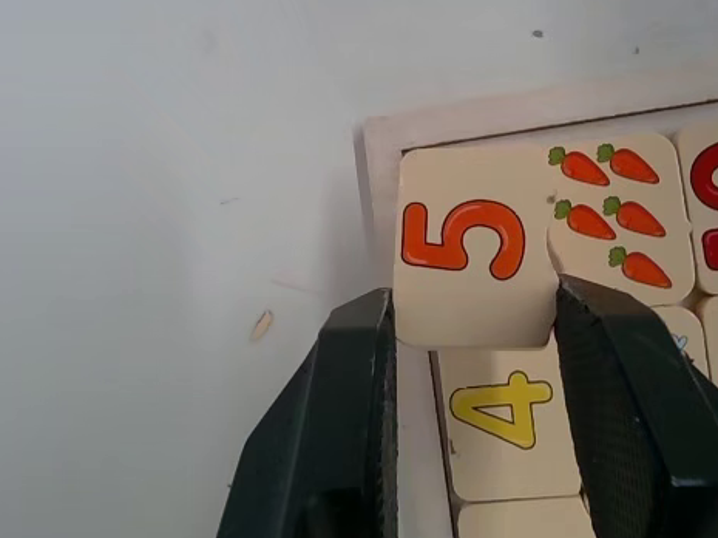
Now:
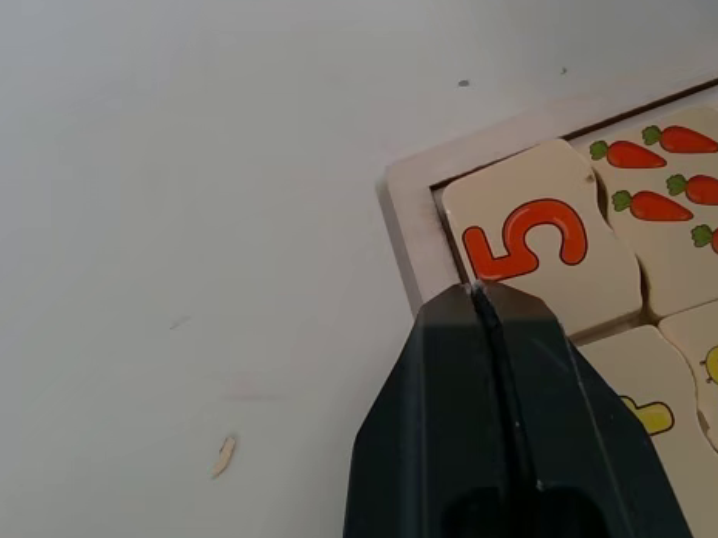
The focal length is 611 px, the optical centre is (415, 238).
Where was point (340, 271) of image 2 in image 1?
[311, 213]
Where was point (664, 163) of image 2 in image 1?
[607, 183]
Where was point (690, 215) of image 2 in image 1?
[614, 236]
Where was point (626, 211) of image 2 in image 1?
[563, 220]
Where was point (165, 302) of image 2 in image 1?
[152, 207]
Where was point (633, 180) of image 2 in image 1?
[578, 192]
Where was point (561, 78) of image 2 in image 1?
[543, 65]
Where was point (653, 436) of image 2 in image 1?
[533, 403]
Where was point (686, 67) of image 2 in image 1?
[657, 86]
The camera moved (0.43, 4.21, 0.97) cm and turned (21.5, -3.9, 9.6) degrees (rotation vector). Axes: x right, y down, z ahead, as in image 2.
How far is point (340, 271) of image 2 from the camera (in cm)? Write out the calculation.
Same point in image 1: (311, 213)
Lens distortion: small
Without the rotation = (311, 213) rotated by (-21.5, 3.9, -9.6) degrees = (366, 464)
Shift in y = 464 - 271 = 193 px
Pixels from centre = 464 - 238 = 226 px
Depth = (focal length × move down - pixels from centre × move ahead) / shift = (611 × 4.21 - 226 × 0.97) / 193 = (2572.31 - 219.22) / 193 = 2353.09 / 193 = 12.2 cm
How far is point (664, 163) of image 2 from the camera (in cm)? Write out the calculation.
Same point in image 1: (607, 183)
Lens distortion: small
Without the rotation = (607, 183) rotated by (-21.5, 3.9, -9.6) degrees = (667, 380)
Shift in y = 380 - 163 = 217 px
Pixels from centre = 380 - 238 = 142 px
Depth = (focal length × move down - pixels from centre × move ahead) / shift = (611 × 4.21 - 142 × 0.97) / 217 = (2572.31 - 137.74) / 217 = 2434.57 / 217 = 11.2 cm
